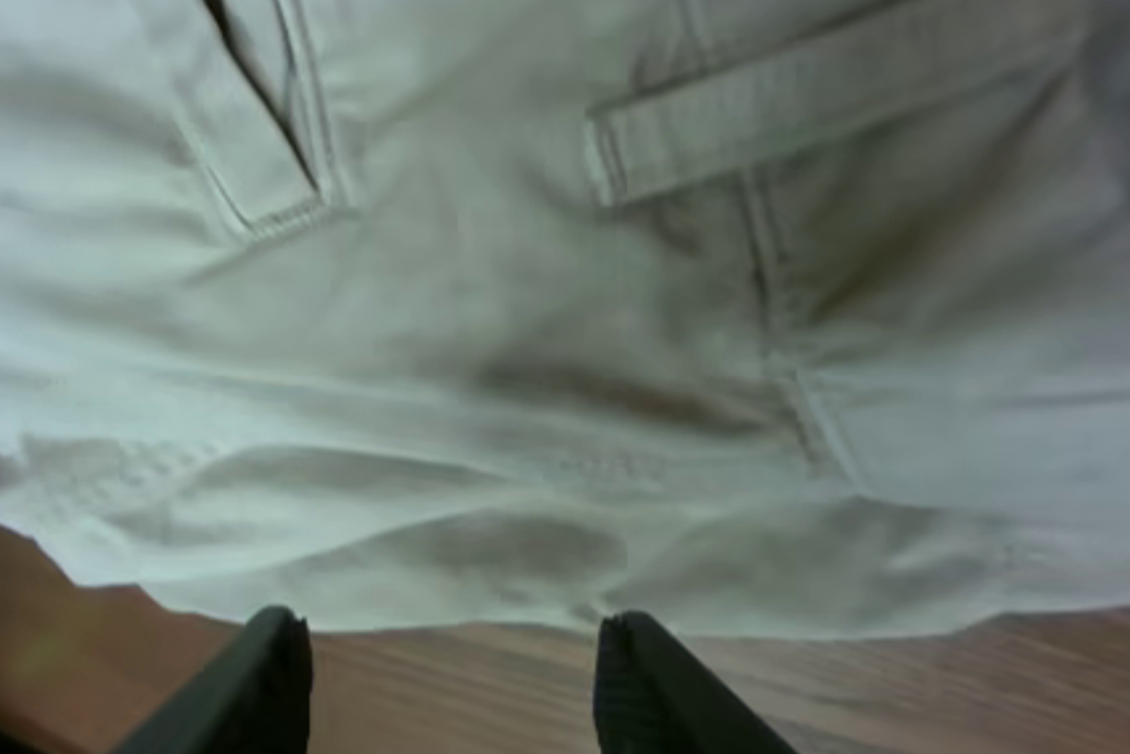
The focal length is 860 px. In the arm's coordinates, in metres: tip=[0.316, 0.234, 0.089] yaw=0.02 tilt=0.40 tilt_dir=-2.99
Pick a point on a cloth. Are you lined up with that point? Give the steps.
Cloth: at (530, 250)
Where the gripper would land: (633, 316)
Offset right in the image ~ -0.022 m
Offset up in the image ~ 0.010 m
Image right, in the arm's axes = (cos(yaw), sin(yaw)) = (cos(0.02), sin(0.02)) = (1.000, 0.020)
Image up, in the arm's axes = (-sin(yaw), cos(yaw)) = (-0.020, 1.000)
Move = offset right * image right + offset up * image up = -0.022 * (1.000, 0.020) + 0.010 * (-0.020, 1.000) = (-0.022, 0.010) m
Target = tip + move = (0.316, 0.234) + (-0.022, 0.010) = (0.294, 0.244) m
Length of the move = sqrt((-0.022)**2 + 0.010**2) = 0.024 m
Lined up (within 0.02 m)? 0.024 >= 0.02, so no
